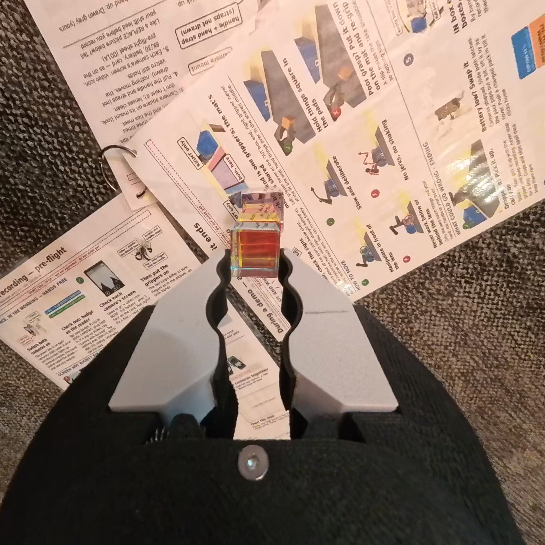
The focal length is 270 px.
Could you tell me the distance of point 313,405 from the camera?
0.072 m

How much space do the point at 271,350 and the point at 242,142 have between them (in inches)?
9.96

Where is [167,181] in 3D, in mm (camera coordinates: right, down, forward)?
(-102, -88, 255)

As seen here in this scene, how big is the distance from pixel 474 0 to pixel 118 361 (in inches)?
13.95

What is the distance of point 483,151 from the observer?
27.8 cm

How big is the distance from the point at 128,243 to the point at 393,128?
0.957 feet

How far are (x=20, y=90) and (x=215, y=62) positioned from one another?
0.572ft

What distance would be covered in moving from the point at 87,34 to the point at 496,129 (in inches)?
14.74

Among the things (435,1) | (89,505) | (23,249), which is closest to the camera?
(89,505)

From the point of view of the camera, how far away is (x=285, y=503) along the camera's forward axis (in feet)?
0.147

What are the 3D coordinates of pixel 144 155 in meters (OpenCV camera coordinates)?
(-0.118, -0.107, 0.242)

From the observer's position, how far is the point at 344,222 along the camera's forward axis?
29.7cm

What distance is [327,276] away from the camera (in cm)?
32.2

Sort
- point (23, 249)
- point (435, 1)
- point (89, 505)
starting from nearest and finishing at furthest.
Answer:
point (89, 505), point (435, 1), point (23, 249)

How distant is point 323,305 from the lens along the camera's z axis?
9.5 centimetres

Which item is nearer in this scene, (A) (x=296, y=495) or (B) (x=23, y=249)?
(A) (x=296, y=495)

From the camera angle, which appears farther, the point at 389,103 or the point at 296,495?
the point at 389,103

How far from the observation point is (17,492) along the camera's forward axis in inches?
1.84

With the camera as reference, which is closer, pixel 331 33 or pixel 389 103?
pixel 331 33

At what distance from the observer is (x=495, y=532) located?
0.153 feet

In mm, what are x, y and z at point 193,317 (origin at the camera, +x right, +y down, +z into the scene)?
(-26, 15, 88)

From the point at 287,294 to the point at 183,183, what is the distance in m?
0.204

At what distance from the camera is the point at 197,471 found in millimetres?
48
